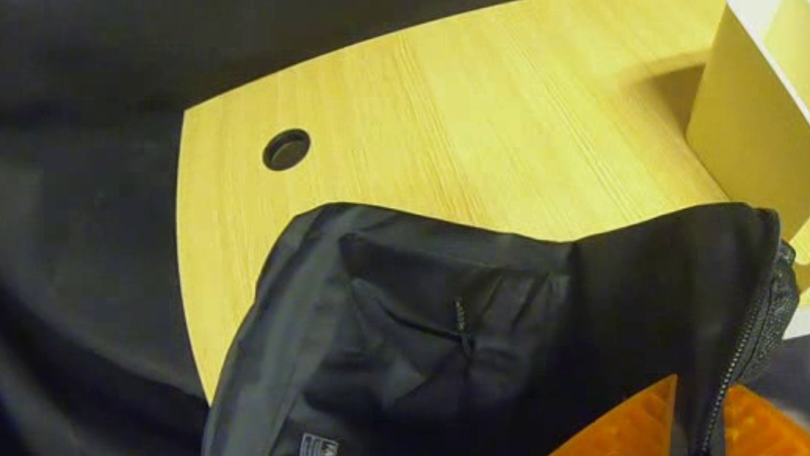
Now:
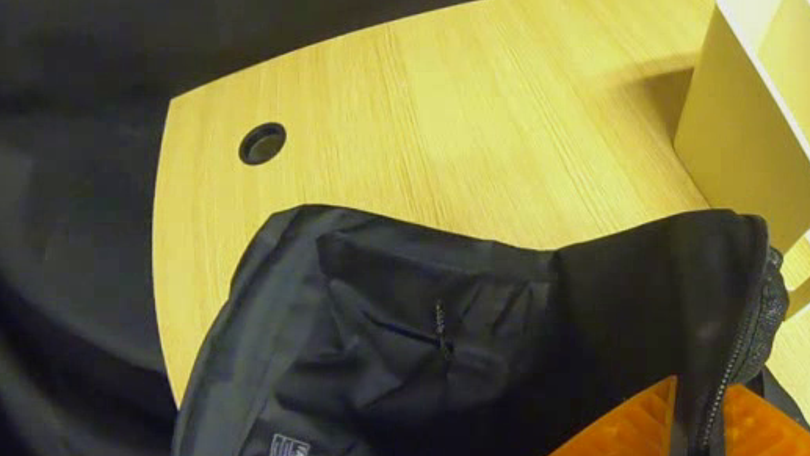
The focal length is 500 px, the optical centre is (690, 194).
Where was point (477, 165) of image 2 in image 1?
[503, 161]
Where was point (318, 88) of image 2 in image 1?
[338, 94]
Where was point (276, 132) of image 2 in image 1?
[299, 138]
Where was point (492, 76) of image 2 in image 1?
[509, 78]
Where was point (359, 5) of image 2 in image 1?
[374, 13]
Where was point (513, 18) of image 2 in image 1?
[523, 23]
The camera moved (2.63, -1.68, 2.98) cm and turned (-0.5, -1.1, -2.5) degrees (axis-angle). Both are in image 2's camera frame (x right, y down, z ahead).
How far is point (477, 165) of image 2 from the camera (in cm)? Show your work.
In image 1: (503, 161)
Lens distortion: too large to triangulate
Estimated depth ≈ 42.6 cm
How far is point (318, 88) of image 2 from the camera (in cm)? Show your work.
In image 1: (338, 94)
Lens distortion: too large to triangulate
Estimated depth ≈ 42.3 cm
